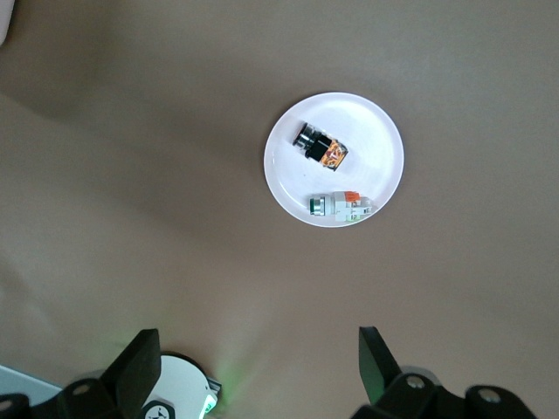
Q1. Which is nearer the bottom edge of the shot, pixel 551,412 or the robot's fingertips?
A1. Pixel 551,412.

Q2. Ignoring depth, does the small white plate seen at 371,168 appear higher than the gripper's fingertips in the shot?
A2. Yes.

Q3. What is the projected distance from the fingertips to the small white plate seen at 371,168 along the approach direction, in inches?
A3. Around 12.0 inches.

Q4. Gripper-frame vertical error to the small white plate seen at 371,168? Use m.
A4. 0.083 meters up.

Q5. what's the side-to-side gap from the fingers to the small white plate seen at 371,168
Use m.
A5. 0.136 meters to the right.

